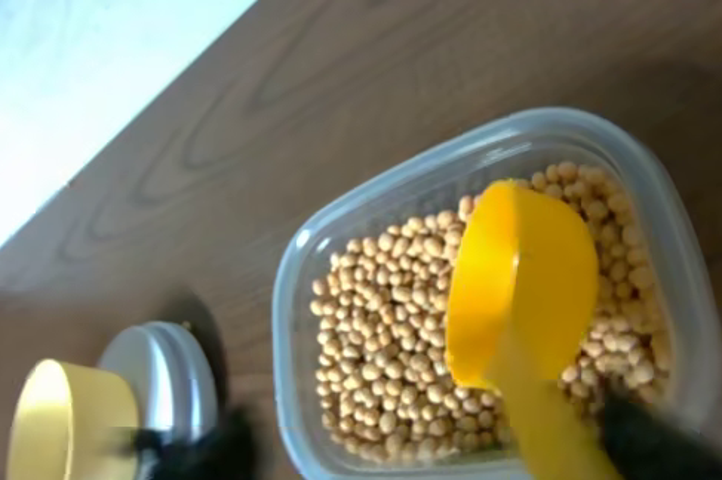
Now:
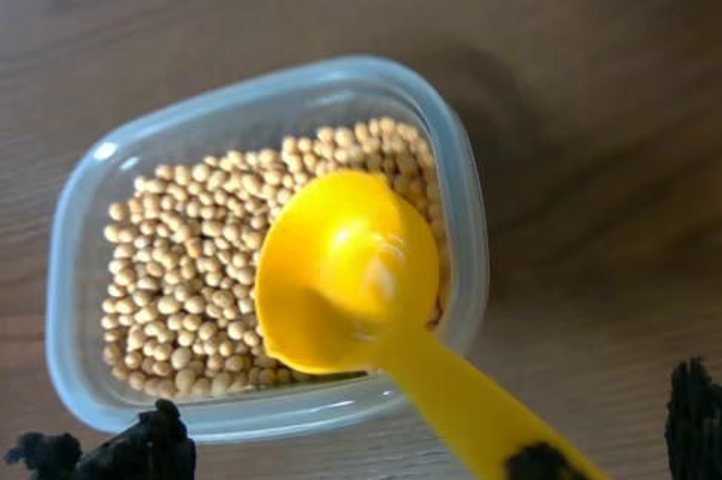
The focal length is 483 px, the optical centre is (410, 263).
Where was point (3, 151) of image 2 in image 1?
[228, 236]
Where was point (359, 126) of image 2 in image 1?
[536, 176]
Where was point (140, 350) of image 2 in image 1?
[351, 415]
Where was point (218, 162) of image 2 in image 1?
[400, 230]
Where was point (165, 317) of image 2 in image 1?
[369, 383]
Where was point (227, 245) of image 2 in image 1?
[417, 308]
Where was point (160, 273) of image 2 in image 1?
[361, 341]
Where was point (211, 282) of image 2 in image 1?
[406, 346]
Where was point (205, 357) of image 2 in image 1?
[409, 421]
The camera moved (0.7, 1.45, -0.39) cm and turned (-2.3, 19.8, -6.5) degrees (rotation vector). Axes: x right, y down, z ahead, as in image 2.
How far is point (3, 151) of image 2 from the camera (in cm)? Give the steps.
Same point in image 1: (228, 236)
Lens distortion: small
With the camera's turn undone = (228, 236) rotated by (2.3, -19.8, 6.5) degrees = (4, 172)
Disparity in y = 172 - 151 = 21 px
Pixels from centre = 172 - 263 = -91 px
Depth = (focal length * move down - pixels from centre * move ahead) / disparity = (483 * 1.45 - (-91) * (-0.39)) / 21 = (700.35 - 35.49) / 21 = 664.86 / 21 = 31.7 cm
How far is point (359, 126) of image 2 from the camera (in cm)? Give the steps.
Same point in image 1: (536, 176)
Lens distortion: small
With the camera's turn undone = (536, 176) rotated by (2.3, -19.8, 6.5) degrees = (377, 164)
Disparity in y = 164 - 126 = 38 px
Pixels from centre = 164 - 263 = -99 px
Depth = (focal length * move down - pixels from centre * move ahead) / disparity = (483 * 1.45 - (-99) * (-0.39)) / 38 = (700.35 - 38.61) / 38 = 661.74 / 38 = 17.4 cm
